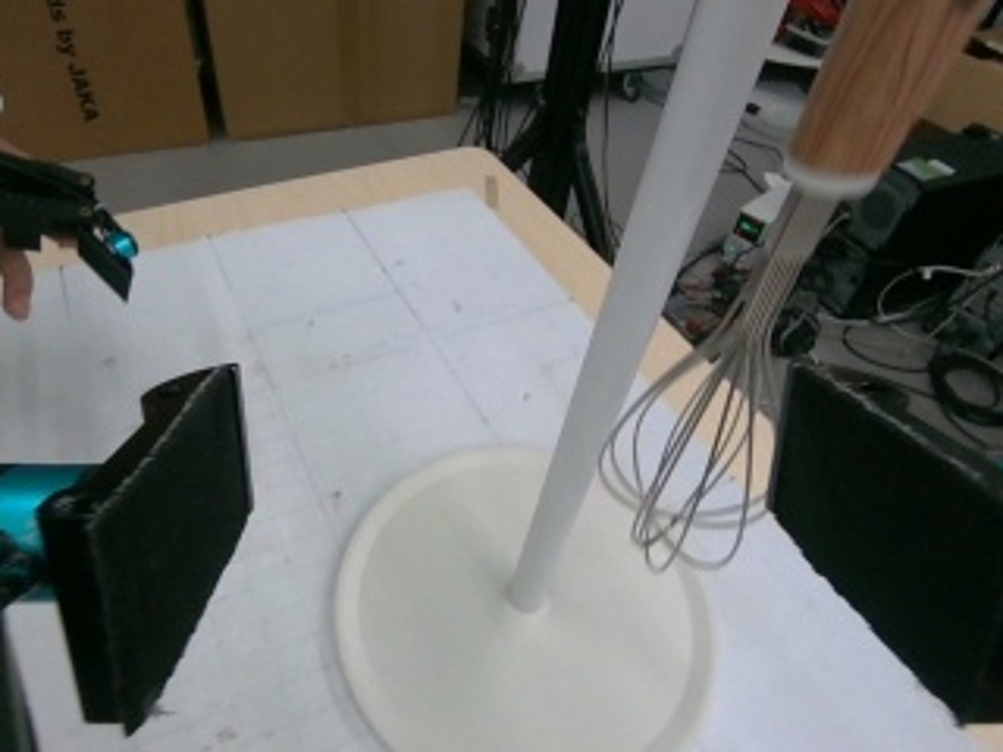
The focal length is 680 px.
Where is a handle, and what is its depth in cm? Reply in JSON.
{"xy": [901, 39], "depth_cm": 11.5}
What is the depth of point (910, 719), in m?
0.348
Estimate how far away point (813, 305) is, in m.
1.681
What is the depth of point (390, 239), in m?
0.625
